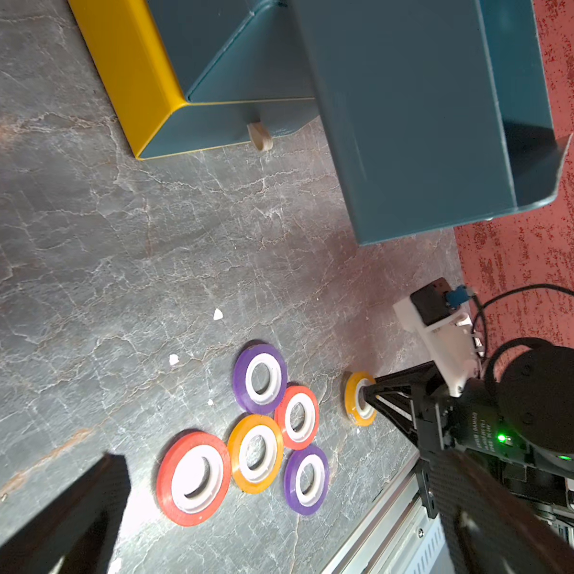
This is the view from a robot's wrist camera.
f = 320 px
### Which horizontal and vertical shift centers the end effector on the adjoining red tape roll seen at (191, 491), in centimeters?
left: 6.4cm, then down: 13.7cm

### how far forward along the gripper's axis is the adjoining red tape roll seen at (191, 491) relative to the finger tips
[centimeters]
7.9cm

